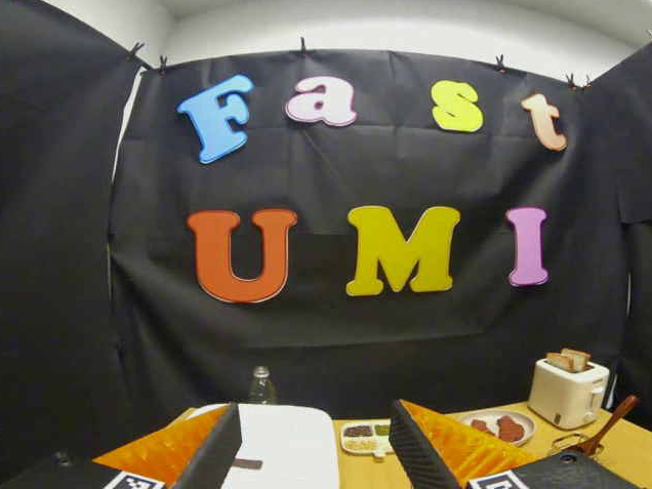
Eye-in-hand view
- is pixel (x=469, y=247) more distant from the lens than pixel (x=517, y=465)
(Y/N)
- Y.
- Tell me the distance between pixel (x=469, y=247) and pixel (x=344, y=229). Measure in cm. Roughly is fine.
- 37 centimeters.
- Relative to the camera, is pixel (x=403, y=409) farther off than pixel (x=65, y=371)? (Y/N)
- N.
